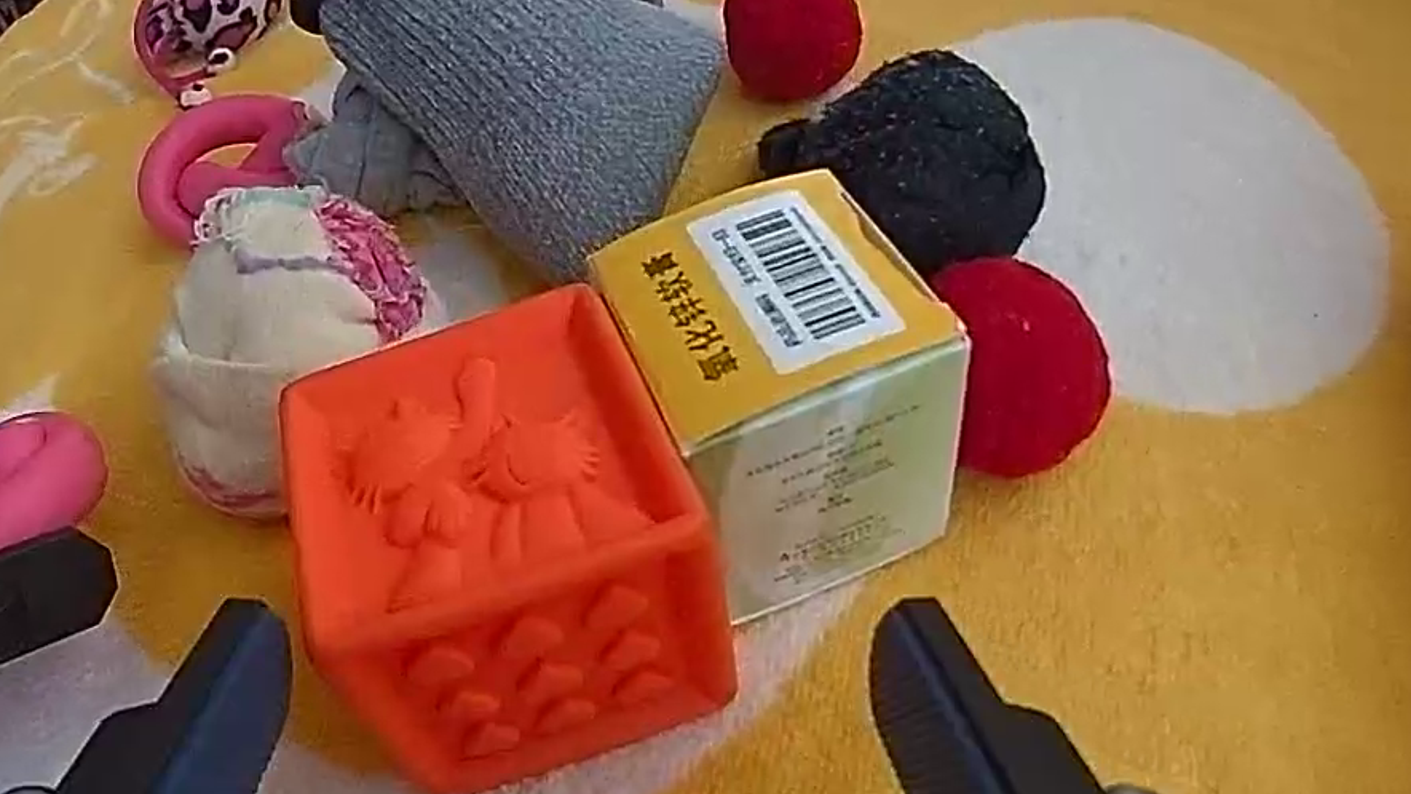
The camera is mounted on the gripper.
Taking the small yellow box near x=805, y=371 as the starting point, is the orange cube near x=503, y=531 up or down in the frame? down
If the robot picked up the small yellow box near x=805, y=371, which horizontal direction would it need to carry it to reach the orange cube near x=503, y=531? left
